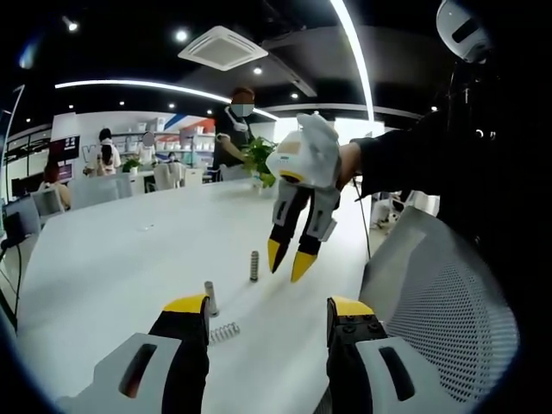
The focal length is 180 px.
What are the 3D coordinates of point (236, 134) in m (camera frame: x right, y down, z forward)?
(-0.324, -0.695, 1.484)

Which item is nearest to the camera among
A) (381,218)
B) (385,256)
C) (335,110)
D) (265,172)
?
(385,256)

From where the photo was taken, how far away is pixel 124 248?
34.3 centimetres

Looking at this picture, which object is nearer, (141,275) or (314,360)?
(314,360)

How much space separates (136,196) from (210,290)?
104.2 cm

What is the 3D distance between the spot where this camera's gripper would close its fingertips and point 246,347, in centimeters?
12.5

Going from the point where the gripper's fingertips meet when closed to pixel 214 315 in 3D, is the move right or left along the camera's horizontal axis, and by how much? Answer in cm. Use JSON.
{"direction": "left", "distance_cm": 8.7}

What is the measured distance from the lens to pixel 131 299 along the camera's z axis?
0.20m

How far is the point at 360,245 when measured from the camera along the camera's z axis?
0.47 meters

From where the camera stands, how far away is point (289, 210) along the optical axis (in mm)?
242

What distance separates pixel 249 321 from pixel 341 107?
5.18 m

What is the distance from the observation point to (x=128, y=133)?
2955mm

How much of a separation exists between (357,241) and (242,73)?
13.723 feet

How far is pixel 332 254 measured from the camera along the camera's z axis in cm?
41.8

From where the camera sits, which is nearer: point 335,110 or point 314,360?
point 314,360

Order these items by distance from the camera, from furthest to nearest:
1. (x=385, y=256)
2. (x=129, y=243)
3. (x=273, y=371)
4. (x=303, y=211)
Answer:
(x=303, y=211) → (x=129, y=243) → (x=385, y=256) → (x=273, y=371)

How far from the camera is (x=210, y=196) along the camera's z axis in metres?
0.96

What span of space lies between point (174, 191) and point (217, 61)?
2319 mm

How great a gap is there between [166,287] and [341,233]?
1.661 feet

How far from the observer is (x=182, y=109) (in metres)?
3.83

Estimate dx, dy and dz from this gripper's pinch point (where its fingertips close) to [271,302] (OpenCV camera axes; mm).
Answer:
(-7, 78, 146)

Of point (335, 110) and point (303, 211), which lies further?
point (335, 110)

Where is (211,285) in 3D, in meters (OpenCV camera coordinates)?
(-0.077, 0.088, 0.207)

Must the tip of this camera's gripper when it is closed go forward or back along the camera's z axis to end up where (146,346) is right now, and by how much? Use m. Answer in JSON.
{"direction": "back", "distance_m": 0.070}

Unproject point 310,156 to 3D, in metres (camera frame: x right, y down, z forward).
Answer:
(0.036, -0.056, 0.171)

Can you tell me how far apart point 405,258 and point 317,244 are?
18.6 cm

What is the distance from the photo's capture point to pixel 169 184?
2616mm
